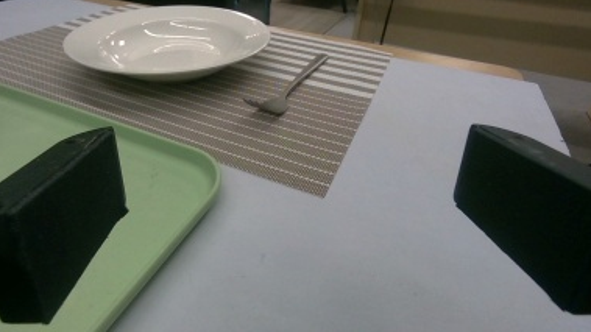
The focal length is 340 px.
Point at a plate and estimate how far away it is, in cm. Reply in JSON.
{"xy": [164, 44], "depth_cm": 41.3}
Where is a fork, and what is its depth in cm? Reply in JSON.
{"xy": [275, 105], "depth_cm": 31.0}
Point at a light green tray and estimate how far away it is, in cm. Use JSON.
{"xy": [169, 170], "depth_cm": 23.3}
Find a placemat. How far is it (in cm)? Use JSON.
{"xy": [289, 148], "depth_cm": 26.3}
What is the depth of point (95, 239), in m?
0.078
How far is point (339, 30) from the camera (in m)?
2.763
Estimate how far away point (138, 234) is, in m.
0.187
